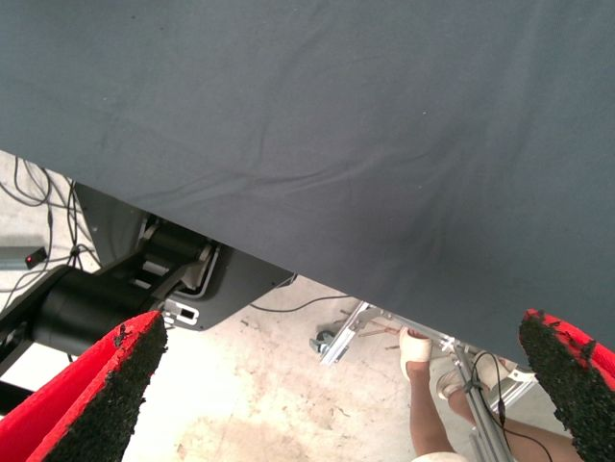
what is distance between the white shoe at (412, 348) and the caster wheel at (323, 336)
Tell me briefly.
Close to 11.6 in.

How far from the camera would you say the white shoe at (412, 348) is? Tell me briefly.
Depth: 46.3 in.

